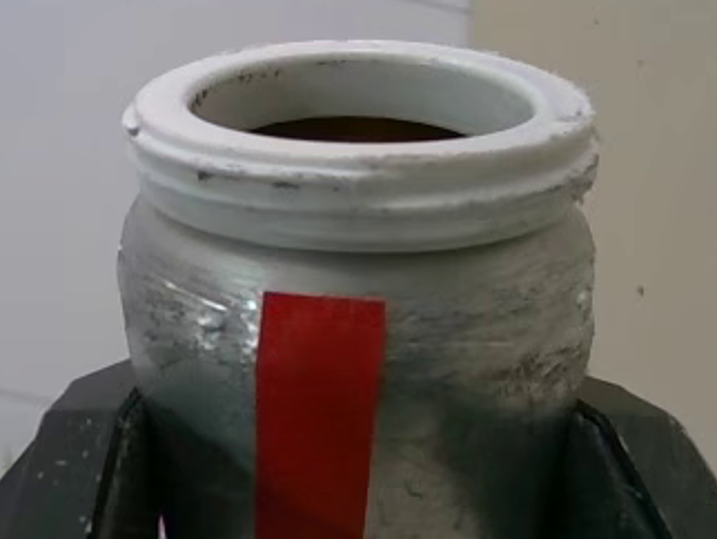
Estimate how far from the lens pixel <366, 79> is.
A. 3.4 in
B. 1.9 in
A.
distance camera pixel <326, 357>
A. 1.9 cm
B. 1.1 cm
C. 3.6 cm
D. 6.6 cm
D.
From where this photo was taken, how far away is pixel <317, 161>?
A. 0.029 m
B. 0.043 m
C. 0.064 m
C.
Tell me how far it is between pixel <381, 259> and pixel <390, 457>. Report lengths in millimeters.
16 mm
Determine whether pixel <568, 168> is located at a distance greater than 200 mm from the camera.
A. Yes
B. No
B.
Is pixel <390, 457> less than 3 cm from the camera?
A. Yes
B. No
B.
